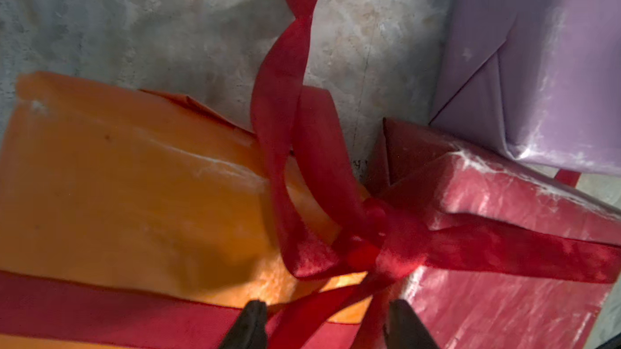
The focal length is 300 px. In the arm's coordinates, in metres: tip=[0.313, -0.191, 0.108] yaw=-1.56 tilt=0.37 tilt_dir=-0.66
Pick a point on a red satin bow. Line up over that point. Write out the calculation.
Red satin bow: at (386, 241)
Going straight down, the gripper lands at: (314, 275)
Offset right in the image ~ 0.020 m
Offset up in the image ~ 0.019 m
Image right, in the arm's axes = (cos(yaw), sin(yaw)) = (cos(-1.56), sin(-1.56)) = (0.011, -1.000)
Image up, in the arm's axes = (-sin(yaw), cos(yaw)) = (1.000, 0.011)
Move = offset right * image right + offset up * image up = 0.020 * (0.011, -1.000) + 0.019 * (1.000, 0.011) = (0.019, -0.020) m
Goal = tip + move = (0.313, -0.191) + (0.019, -0.020) = (0.332, -0.211) m
Length of the move = sqrt(0.019**2 + (-0.020)**2) = 0.028 m
Lined up before the move (within 0.02 m)? 0.028 >= 0.02, so no
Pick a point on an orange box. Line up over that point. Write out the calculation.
Orange box: at (128, 197)
Going straight down, the gripper lands at: (314, 275)
Offset right in the image ~ -0.060 m
Offset up in the image ~ 0.034 m
Image right, in the arm's axes = (cos(yaw), sin(yaw)) = (cos(-1.56), sin(-1.56)) = (0.011, -1.000)
Image up, in the arm's axes = (-sin(yaw), cos(yaw)) = (1.000, 0.011)
Move = offset right * image right + offset up * image up = -0.060 * (0.011, -1.000) + 0.034 * (1.000, 0.011) = (0.033, 0.060) m
Goal = tip + move = (0.313, -0.191) + (0.033, 0.060) = (0.346, -0.131) m
Length of the move = sqrt(0.033**2 + 0.060**2) = 0.068 m
Lined up before the move (within 0.02 m)? 0.068 >= 0.02, so no
